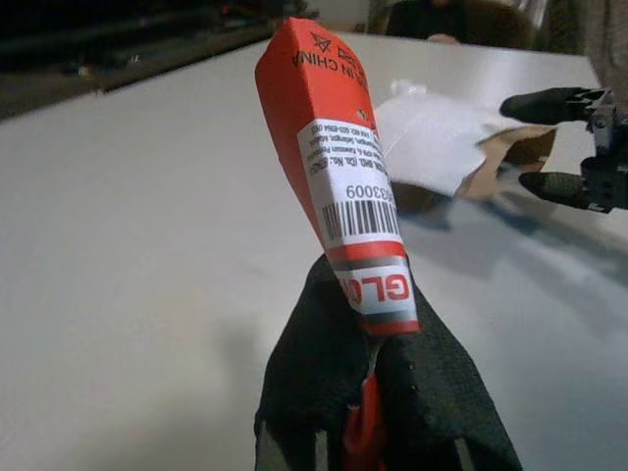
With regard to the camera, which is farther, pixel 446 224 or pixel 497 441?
pixel 446 224

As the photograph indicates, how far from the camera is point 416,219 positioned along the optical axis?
33.1 cm

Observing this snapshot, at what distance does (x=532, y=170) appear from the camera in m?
0.393

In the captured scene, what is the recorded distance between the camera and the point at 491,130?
1.050 feet

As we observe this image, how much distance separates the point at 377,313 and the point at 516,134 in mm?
308

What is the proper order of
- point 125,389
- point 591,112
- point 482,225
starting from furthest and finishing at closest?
point 482,225 → point 591,112 → point 125,389

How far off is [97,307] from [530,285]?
0.279m

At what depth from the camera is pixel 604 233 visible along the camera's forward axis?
0.319 metres

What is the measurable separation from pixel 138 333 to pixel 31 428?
63mm

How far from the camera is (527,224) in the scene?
32.7 centimetres

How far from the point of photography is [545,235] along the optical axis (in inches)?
12.34

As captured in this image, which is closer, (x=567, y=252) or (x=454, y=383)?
(x=454, y=383)

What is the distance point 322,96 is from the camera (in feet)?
0.205

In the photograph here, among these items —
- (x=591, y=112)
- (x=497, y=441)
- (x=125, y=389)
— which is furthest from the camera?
(x=591, y=112)

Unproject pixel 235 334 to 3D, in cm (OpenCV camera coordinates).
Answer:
(-4.6, 5.6, 22.7)

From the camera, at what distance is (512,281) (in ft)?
0.891

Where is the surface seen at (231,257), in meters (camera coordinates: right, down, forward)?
(-0.061, 0.015, 0.284)

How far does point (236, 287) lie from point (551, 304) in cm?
20.1

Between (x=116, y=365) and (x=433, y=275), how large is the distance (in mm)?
201

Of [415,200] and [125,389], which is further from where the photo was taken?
[415,200]

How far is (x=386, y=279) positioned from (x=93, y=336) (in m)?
0.223

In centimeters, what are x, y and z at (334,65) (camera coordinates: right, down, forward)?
(0.3, -2.8, 6.6)

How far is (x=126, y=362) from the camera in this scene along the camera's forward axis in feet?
0.700
